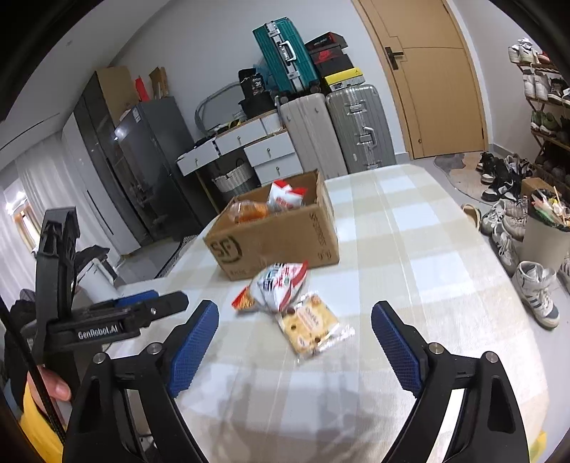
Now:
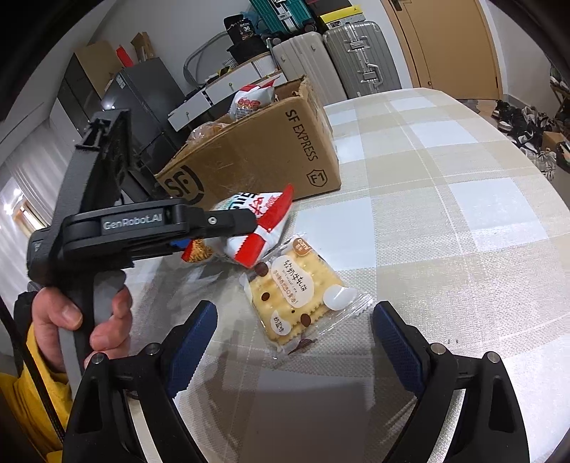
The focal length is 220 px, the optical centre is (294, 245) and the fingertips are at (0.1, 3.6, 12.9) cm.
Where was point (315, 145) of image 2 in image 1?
[325, 235]
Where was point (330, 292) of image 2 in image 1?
[332, 326]
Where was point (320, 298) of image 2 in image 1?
[326, 329]
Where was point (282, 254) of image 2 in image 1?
[304, 303]
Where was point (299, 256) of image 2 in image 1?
[314, 305]
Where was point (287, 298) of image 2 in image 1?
[307, 328]
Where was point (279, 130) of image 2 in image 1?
[303, 225]
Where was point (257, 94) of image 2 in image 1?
[291, 198]
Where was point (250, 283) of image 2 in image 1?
[283, 319]
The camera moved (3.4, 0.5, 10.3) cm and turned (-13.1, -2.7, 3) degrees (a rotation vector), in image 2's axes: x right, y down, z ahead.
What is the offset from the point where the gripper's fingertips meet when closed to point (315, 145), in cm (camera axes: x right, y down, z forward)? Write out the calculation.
Same point in image 1: (325, 235)
Lens distortion: too large to triangulate
Depth ≈ 16.3 cm
Right of the camera ≈ 1.7 cm
Down from the camera ≈ -8.0 cm
From the fingertips = (right, down, depth) − fingertips = (1.7, -8.0, 16.3) − (0.1, 3.6, 12.9) = (1.6, -11.6, 3.4) cm
Between the fingers? no
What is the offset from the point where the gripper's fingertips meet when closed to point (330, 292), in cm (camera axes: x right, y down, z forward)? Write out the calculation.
Same point in image 1: (332, 326)
Lens distortion: too large to triangulate
Depth ≈ 12.5 cm
Right of the camera = (x − centre x) × depth ÷ focal length = (330 − 294) × 12.5 ÷ 220 = 2.0 cm
Down from the camera = (y − centre y) × depth ÷ focal length = (292 − 245) × 12.5 ÷ 220 = 2.7 cm
From the fingertips = (right, down, depth) − fingertips = (2.0, 2.7, 12.5) − (0.1, 3.6, 12.9) = (1.9, -0.9, -0.4) cm
Between the fingers? maybe
